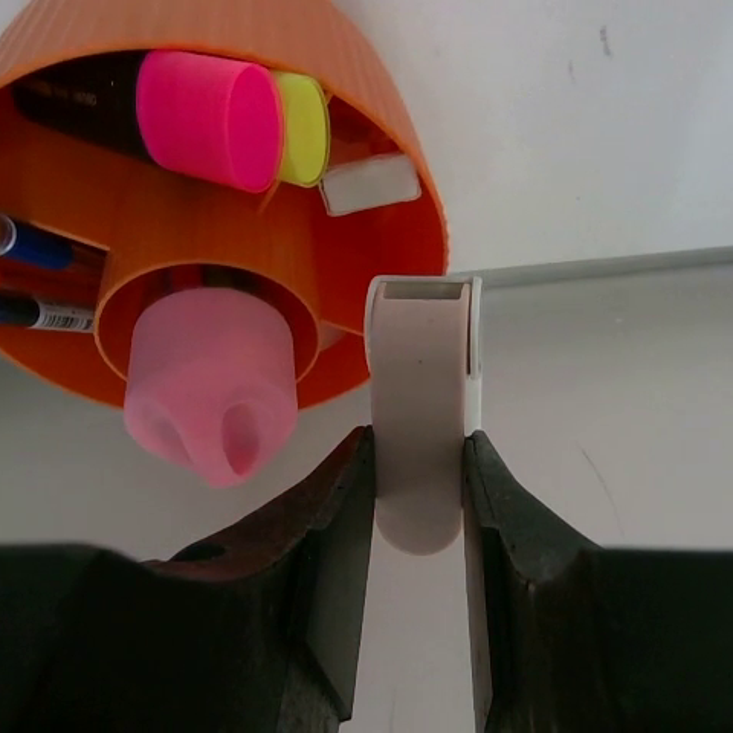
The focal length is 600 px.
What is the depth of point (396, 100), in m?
0.187
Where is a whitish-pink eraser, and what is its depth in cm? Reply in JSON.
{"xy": [209, 403], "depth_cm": 13.8}
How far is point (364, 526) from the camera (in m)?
0.121
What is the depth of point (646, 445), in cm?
33.5
